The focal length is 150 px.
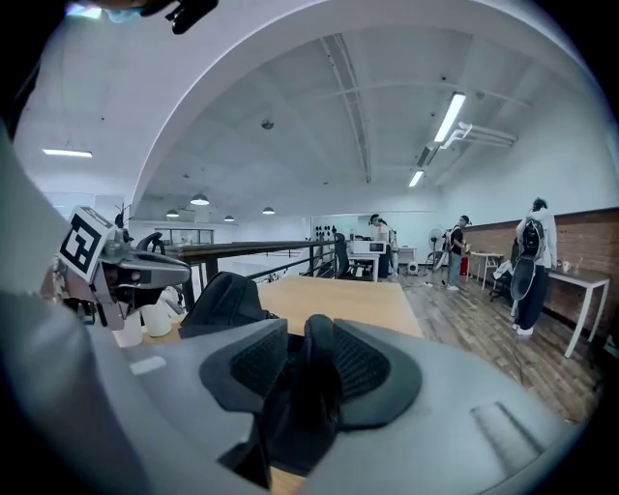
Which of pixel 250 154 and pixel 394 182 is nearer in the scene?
pixel 250 154

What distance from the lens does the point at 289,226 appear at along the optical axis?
18.958 feet

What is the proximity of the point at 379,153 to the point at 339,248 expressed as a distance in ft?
11.29

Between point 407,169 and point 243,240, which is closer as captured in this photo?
point 407,169

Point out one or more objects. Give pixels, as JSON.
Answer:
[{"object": "thicker black strap", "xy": [305, 396]}]

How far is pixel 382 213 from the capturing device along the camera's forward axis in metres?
5.50

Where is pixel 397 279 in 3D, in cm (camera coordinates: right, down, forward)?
(249.3, 94.4, 369.5)

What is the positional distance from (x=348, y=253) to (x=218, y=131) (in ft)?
13.64

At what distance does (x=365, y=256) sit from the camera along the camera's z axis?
269.1 centimetres

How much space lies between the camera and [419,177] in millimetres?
3632

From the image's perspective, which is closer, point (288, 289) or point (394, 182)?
point (288, 289)

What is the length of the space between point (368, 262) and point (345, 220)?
2939mm

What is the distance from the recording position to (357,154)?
12.770 ft

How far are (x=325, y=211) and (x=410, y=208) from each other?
135.66 inches

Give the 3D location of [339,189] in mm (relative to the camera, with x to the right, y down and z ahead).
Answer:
(1315, -2470, 5972)

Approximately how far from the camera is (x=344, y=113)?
236.0 cm

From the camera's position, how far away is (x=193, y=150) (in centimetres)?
299.6

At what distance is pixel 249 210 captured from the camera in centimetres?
582.8
